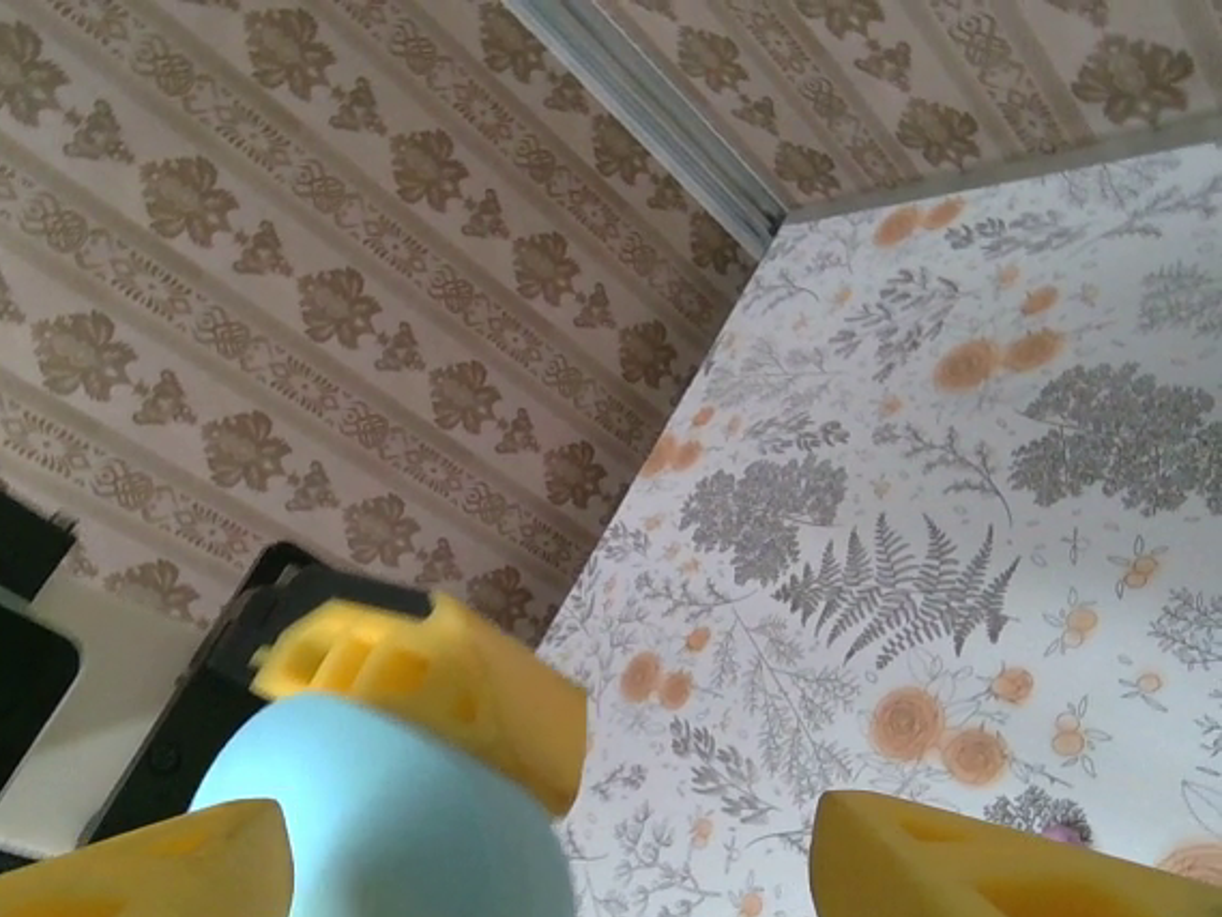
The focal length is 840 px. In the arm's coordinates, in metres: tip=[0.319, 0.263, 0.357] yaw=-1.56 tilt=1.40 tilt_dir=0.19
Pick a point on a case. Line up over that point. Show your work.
Case: pixel (411, 892)
Going straight down, the gripper lands: below the picture
Error right in the picture ~ -0.014 m
Error up in the picture ~ -0.005 m, ignoring height (the point only appears above the landing spot because of the viewpoint)
Picture right, in the arm's axes = (cos(yaw), sin(yaw)) = (cos(-1.56), sin(-1.56)) = (0.011, -1.000)
Picture up, in the arm's axes = (-sin(yaw), cos(yaw)) = (1.000, 0.011)
Move = error right * picture right + error up * picture up = -0.014 * (0.011, -1.000) + (-0.005) * (1.000, 0.011) = (-0.005, 0.014) m
Target = tip + move = (0.319, 0.263) + (-0.005, 0.014) = (0.314, 0.277) m
Length of the move = sqrt((-0.005)**2 + 0.014**2) = 0.015 m
Already lined up (within 0.02 m)? 0.015 < 0.02, so yes
